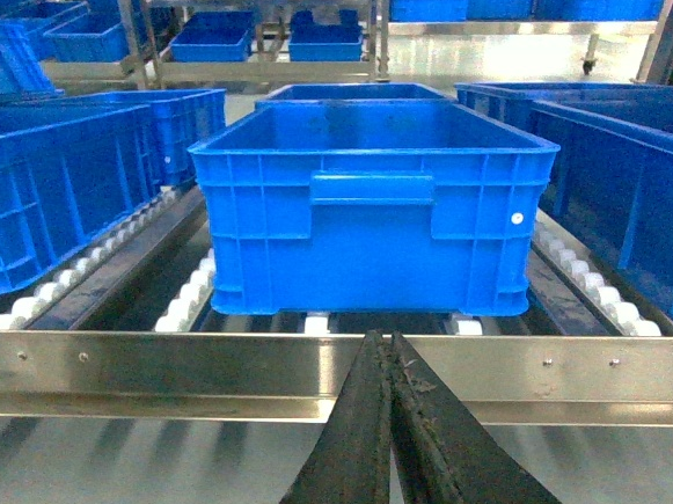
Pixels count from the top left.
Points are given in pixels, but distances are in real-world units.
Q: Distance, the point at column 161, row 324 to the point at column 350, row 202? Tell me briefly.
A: Around 23.2 cm.
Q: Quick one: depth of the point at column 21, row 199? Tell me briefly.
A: Looks like 50.4 cm.
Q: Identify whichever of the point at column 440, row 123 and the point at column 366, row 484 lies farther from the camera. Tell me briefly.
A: The point at column 440, row 123 sits farther back.
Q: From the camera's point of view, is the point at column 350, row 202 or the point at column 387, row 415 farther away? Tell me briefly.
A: That would be the point at column 350, row 202.
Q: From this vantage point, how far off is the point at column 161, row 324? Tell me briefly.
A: 46.2 cm, roughly.
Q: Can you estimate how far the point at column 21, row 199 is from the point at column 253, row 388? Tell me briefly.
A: About 34.1 cm apart.
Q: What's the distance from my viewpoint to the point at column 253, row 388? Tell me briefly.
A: 40.2 cm, roughly.
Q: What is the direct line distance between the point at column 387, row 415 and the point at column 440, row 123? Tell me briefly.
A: Estimated: 78.1 cm.
